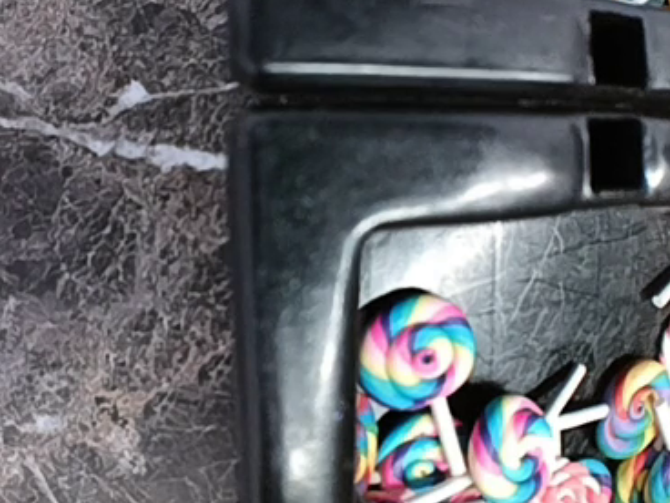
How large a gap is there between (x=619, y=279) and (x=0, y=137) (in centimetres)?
17.1

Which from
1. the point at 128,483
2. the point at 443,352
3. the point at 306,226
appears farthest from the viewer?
the point at 128,483

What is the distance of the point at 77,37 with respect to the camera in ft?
0.500

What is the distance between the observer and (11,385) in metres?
0.166

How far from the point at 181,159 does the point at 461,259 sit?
76 millimetres

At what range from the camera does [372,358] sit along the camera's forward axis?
0.126 m

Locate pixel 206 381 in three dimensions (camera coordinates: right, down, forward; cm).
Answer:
(-3.5, 3.6, 16.7)

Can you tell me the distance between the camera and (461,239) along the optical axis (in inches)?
5.35

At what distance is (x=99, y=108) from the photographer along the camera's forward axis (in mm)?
155

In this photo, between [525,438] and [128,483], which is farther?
[128,483]

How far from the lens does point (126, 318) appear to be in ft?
0.538

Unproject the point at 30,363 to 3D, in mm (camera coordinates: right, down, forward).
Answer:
(-88, 34, 165)

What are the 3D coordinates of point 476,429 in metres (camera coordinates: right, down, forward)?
(0.031, 0.039, 0.132)

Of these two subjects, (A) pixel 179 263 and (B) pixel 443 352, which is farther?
(A) pixel 179 263

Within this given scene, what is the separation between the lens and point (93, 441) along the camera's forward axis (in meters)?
0.169

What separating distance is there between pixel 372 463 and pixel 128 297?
0.260 feet

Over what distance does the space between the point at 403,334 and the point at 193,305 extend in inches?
2.48

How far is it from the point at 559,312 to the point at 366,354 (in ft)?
0.172

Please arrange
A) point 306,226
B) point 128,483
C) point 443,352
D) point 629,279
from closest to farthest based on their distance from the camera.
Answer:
1. point 306,226
2. point 443,352
3. point 629,279
4. point 128,483

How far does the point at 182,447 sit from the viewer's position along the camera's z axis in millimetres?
170

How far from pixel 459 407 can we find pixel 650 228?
68mm

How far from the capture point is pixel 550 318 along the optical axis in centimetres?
14.5
